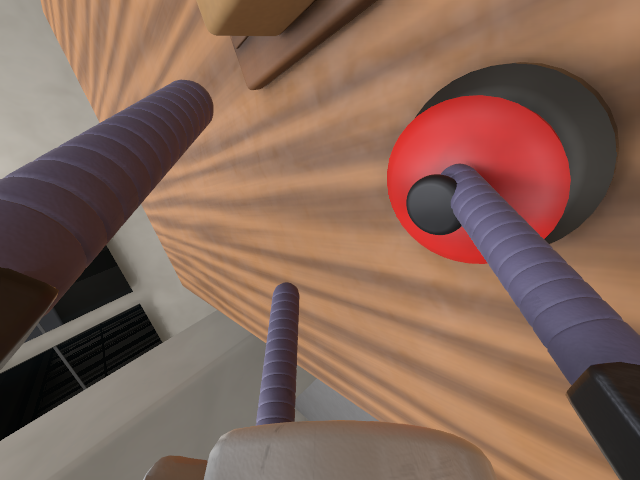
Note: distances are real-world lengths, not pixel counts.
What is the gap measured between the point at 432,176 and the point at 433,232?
0.084ft

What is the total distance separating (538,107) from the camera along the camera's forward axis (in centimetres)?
12.1

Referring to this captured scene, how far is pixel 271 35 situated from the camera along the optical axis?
0.20 metres

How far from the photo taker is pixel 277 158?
0.31m

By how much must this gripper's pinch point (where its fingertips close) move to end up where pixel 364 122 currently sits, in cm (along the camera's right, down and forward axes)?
(3.7, -7.2, 7.2)

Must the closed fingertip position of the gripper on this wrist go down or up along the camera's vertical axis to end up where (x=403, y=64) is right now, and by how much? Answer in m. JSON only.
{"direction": "up", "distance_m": 0.092}

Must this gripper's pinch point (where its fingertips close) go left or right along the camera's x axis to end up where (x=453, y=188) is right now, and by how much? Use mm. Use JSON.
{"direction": "right", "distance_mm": 57}

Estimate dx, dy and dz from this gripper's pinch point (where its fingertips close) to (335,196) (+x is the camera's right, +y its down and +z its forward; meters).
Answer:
(0.018, -0.024, 0.130)

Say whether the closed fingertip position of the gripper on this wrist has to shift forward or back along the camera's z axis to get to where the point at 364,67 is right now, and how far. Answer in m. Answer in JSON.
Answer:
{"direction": "forward", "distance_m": 0.053}

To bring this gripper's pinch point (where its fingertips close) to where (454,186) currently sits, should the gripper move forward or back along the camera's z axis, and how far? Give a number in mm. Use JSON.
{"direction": "back", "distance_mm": 27}

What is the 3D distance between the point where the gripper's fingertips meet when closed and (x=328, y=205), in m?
0.14

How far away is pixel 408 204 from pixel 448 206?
0.062ft

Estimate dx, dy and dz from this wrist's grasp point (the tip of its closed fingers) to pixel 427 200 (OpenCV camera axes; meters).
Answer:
(0.050, 0.001, -0.018)

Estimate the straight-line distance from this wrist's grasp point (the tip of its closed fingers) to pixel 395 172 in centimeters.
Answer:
4.9

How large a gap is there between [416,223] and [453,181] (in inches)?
1.00

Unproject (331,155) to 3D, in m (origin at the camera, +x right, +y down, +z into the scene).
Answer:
(0.010, -0.077, 0.251)

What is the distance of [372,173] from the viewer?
8.90 inches

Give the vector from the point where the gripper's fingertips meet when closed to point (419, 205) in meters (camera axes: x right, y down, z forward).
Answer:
(0.048, 0.003, -0.014)

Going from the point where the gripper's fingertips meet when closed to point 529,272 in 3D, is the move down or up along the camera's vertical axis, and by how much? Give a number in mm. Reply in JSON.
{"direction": "down", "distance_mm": 28}

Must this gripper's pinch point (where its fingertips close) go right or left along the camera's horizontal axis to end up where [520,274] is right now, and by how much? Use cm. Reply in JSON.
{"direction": "right", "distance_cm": 5.9}
